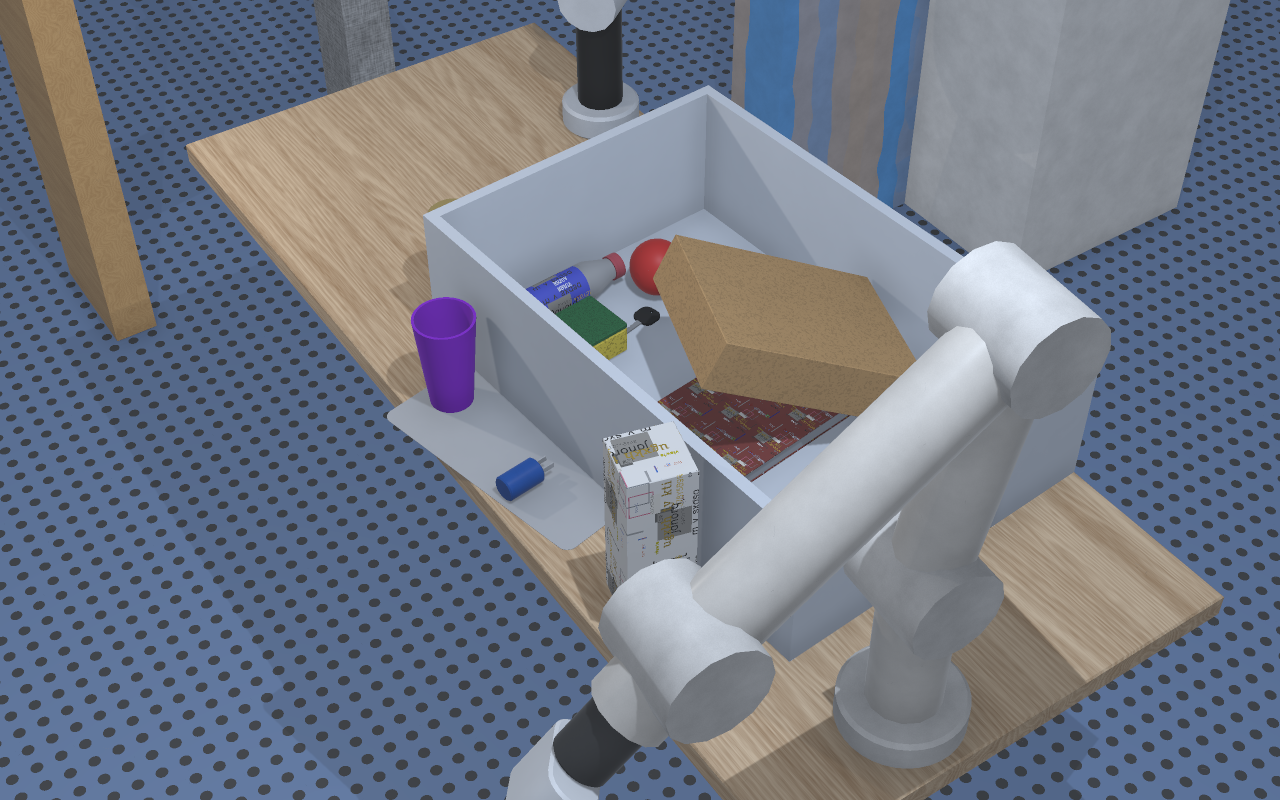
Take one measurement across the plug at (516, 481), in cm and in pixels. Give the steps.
Real size ~ 5.1 cm
Edge pixels: (499, 492), (540, 466)
Apparent size = sqrt((540 - 499)**2 + (492 - 466)**2) = 49 px
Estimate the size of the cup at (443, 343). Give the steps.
Real size ~ 12.4 cm
Edge pixels: (443, 297), (443, 411)
Apparent size = 411 - 297 = 114 px
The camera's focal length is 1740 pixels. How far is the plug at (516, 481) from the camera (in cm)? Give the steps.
Depth = focal length * real size / apparent size = 1740 * 5.1 / 49 = 181.1 cm
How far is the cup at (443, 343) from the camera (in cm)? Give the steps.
Depth = focal length * real size / apparent size = 1740 * 12.4 / 114 = 189.3 cm
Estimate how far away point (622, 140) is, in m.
1.985
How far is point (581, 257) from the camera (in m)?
2.052
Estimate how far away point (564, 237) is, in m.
2.013
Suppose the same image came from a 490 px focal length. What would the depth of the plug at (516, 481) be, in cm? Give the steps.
Depth = focal length * real size / apparent size = 490 * 5.1 / 49 = 51.0 cm
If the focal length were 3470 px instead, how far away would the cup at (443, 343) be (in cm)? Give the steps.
Depth = focal length * real size / apparent size = 3470 * 12.4 / 114 = 377.4 cm
